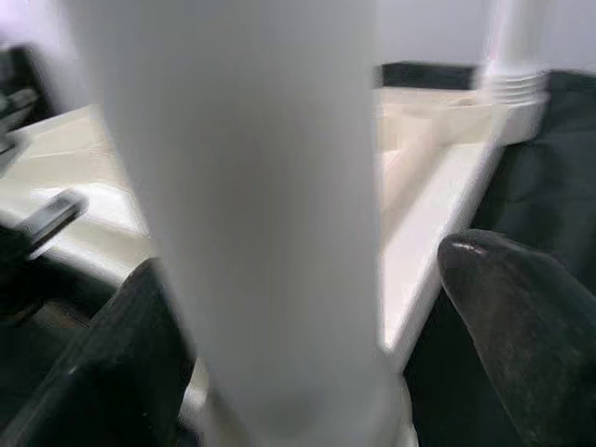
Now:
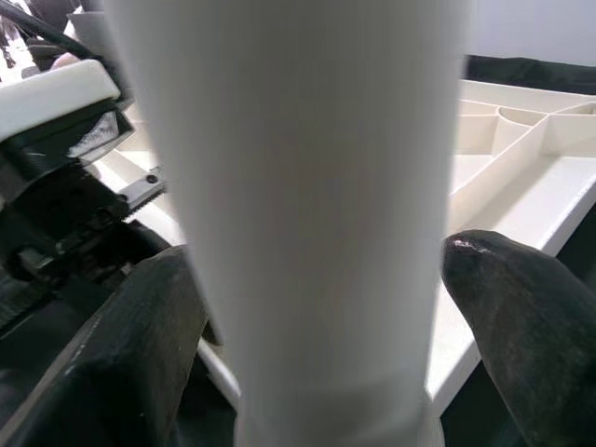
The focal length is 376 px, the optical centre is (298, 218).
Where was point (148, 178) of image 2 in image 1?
[51, 206]
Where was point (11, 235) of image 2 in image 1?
out of view
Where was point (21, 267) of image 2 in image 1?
out of view
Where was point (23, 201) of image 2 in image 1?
out of view
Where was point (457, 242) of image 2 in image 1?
on the gripper
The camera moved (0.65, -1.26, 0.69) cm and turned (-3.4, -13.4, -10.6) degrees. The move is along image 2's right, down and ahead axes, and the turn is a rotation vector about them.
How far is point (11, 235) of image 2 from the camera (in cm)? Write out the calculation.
Same point in image 1: out of view, so can't triangulate
Depth by eye ≈ 14.8 cm
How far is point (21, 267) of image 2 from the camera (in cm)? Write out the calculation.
Same point in image 1: out of view, so can't triangulate
Depth by eye ≈ 15.4 cm
